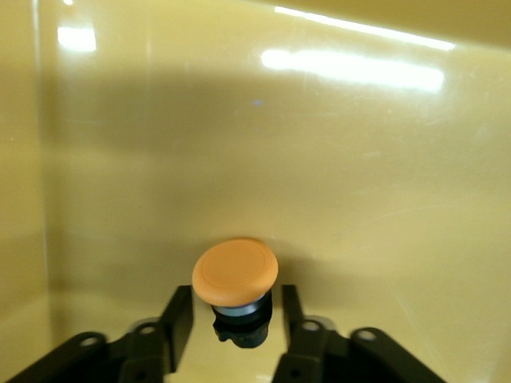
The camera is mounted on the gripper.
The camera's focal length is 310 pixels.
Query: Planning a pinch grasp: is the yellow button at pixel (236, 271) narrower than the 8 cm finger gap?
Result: Yes.
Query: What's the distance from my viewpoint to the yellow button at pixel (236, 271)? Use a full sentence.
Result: The distance between the lens and the yellow button at pixel (236, 271) is 13.4 cm.
